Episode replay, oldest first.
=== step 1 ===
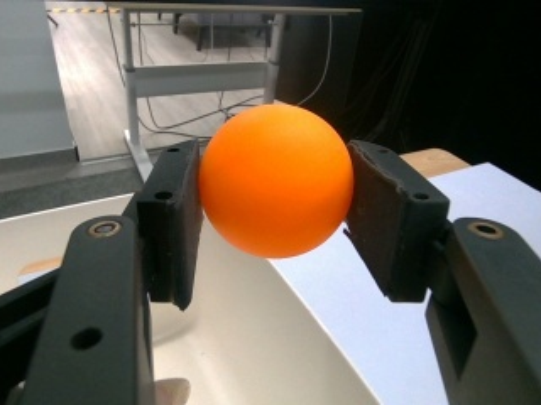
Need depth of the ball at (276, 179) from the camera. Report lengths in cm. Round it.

10 cm

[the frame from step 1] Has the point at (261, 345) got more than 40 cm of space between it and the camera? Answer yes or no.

no

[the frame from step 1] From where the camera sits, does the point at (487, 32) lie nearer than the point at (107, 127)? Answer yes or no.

yes

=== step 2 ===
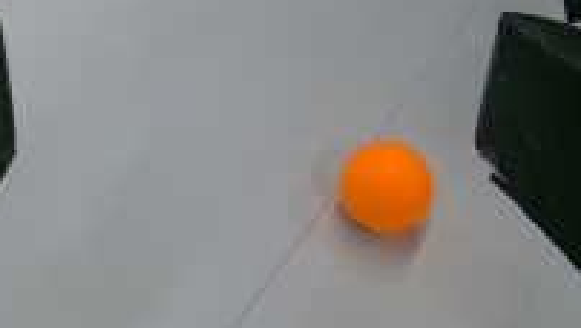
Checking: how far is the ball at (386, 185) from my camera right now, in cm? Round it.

27 cm

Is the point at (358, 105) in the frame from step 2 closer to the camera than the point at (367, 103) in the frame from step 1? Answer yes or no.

yes

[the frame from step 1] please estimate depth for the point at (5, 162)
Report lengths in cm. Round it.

154 cm

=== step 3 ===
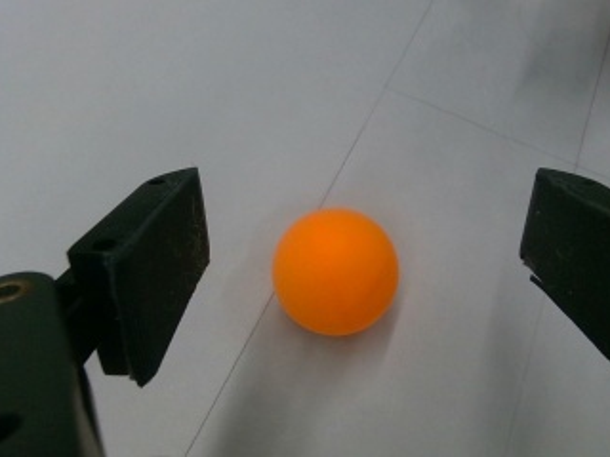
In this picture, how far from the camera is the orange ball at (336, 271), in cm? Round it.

11 cm

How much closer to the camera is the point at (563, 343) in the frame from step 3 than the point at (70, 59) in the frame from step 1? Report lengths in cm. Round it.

271 cm

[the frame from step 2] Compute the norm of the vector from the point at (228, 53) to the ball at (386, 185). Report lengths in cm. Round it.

13 cm

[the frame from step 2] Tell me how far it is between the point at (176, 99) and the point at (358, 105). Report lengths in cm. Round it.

10 cm

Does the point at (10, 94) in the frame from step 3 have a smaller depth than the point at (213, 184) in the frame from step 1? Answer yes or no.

no

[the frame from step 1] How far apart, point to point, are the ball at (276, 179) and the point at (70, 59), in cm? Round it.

340 cm

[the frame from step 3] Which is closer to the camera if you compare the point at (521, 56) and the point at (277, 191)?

the point at (277, 191)

